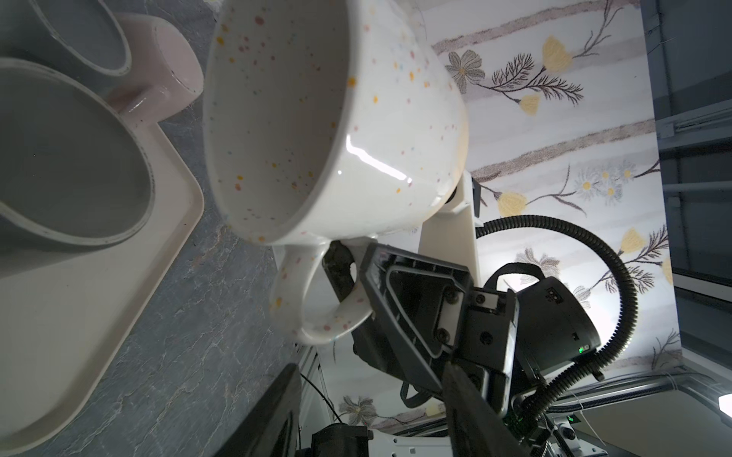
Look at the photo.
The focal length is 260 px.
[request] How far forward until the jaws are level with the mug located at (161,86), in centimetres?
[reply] 16.4 cm
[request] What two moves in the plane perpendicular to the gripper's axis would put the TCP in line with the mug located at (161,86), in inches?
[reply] left by 6.5 in and up by 3.5 in
